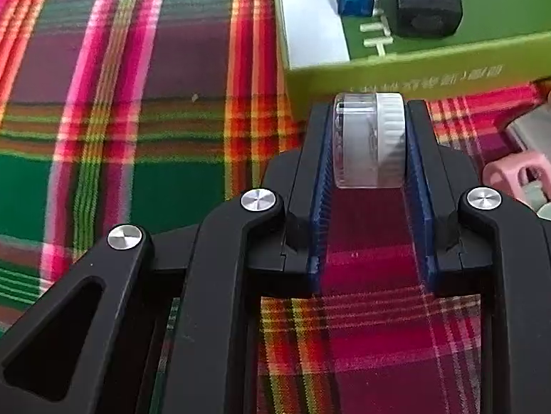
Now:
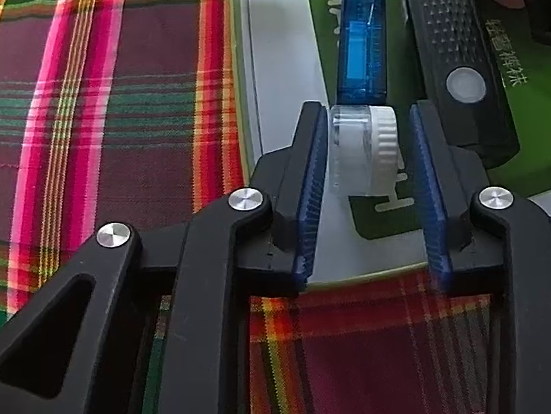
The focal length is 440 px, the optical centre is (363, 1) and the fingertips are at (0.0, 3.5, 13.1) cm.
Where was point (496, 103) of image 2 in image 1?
out of view
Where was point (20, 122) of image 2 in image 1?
[84, 16]
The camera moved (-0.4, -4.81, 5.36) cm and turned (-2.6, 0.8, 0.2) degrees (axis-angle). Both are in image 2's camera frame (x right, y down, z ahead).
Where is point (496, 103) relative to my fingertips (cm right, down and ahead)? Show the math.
In image 1: out of view, so can't triangulate
Depth: about 12.8 cm
Right of the camera: about 4.1 cm
Down from the camera: about 3.1 cm
From the fingertips = (right, down, depth) - fingertips = (4.1, 3.1, 12.8) - (0.0, 3.5, 13.1) = (4.1, -0.4, -0.3) cm
Would closing now pinch that exact spot? maybe
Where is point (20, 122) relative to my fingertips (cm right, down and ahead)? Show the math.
In image 1: (84, 16)
Lens distortion: too large to triangulate
Depth: about 12.9 cm
Right of the camera: about -13.5 cm
Down from the camera: about 4.7 cm
From the fingertips = (right, down, depth) - fingertips = (-13.5, 4.7, 12.9) - (0.0, 3.5, 13.1) = (-13.5, 1.2, -0.2) cm
Would closing now pinch that exact spot? no
